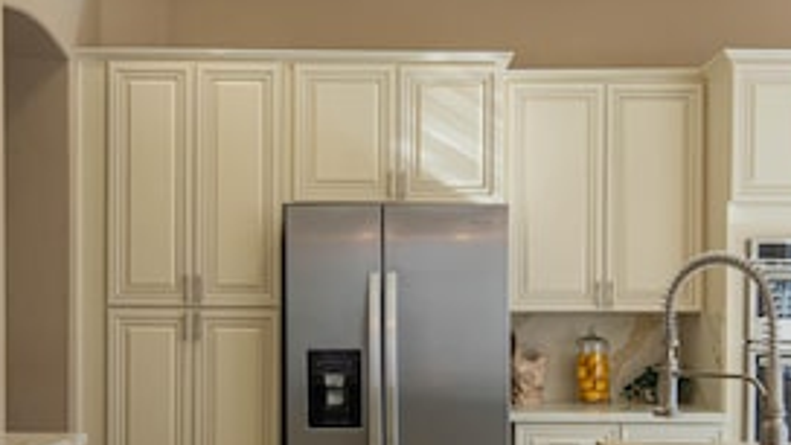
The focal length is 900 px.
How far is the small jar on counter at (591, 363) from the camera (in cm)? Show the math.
Edge pixels: (593, 331), (592, 405)
Actual size ≈ 34.6 cm
Size in pixels = √((593 − 592)² + (405 − 331)²) = 74 px
Depth = focal length × actual size / size in pixels = 900 × 34.6 / 74 = 420.8 cm
